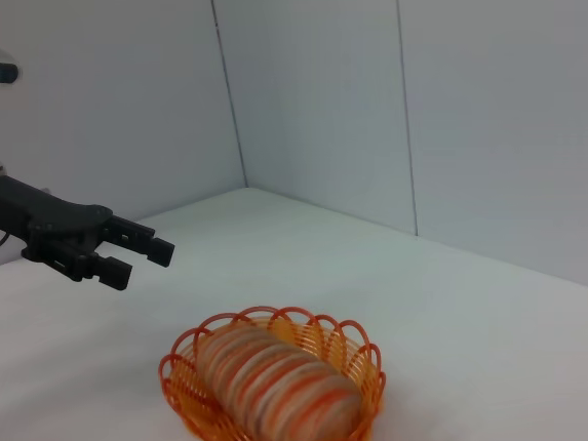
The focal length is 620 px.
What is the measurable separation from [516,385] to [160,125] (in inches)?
25.77

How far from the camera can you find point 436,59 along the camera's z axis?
0.597 meters

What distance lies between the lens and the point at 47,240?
0.427 m

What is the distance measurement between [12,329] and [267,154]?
17.21 inches

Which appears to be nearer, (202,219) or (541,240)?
(541,240)

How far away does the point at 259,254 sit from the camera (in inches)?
28.56

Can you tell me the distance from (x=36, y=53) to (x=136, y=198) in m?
0.236

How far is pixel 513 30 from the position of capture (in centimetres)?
51.7

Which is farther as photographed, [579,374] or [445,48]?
[445,48]

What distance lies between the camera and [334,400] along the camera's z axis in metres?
0.356

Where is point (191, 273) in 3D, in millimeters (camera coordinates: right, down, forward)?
(-116, 60, 703)

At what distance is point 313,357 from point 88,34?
0.621 meters

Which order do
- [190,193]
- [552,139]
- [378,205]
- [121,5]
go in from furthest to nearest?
[190,193] > [121,5] > [378,205] > [552,139]

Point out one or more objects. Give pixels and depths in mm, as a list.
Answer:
- bread (276,388): 369 mm
- basket (184,390): 426 mm

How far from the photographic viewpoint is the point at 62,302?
2.253 ft

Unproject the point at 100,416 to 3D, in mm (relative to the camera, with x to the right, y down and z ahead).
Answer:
(-145, 147, 468)

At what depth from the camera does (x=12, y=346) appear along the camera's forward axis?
0.603 m

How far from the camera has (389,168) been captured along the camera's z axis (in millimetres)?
706
